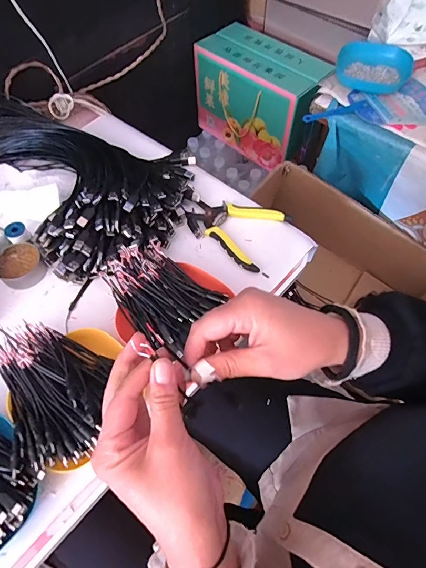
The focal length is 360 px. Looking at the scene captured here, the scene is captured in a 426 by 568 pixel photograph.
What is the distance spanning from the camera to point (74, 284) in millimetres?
509

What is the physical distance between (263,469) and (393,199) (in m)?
0.55

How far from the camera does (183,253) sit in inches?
21.23

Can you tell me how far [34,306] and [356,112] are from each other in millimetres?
624

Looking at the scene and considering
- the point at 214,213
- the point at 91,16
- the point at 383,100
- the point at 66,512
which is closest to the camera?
the point at 66,512

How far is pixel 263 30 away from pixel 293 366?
99.3 cm

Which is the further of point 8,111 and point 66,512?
point 8,111

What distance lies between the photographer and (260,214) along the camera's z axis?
0.56 metres

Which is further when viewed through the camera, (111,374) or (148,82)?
(148,82)

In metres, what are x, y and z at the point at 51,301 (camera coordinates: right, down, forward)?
(-0.226, 0.025, 0.504)

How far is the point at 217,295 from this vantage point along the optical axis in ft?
1.46

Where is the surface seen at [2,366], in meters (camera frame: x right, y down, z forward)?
(-0.238, 0.094, 0.407)

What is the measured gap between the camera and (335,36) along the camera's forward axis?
32.48 inches

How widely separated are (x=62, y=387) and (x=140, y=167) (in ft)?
1.17

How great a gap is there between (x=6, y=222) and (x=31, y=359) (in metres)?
0.27

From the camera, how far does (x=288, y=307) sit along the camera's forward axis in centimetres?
28.4

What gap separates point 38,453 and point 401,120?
0.74 meters

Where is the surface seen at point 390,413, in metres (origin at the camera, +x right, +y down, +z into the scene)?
(0.142, 0.103, 0.287)

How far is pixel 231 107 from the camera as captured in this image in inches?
37.41

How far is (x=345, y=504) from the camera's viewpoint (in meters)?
0.27

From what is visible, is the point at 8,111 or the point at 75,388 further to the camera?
the point at 8,111

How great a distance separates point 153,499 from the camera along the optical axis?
22.5cm

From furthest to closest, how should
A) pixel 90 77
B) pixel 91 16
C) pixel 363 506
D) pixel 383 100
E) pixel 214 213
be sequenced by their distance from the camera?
pixel 91 16, pixel 90 77, pixel 383 100, pixel 214 213, pixel 363 506
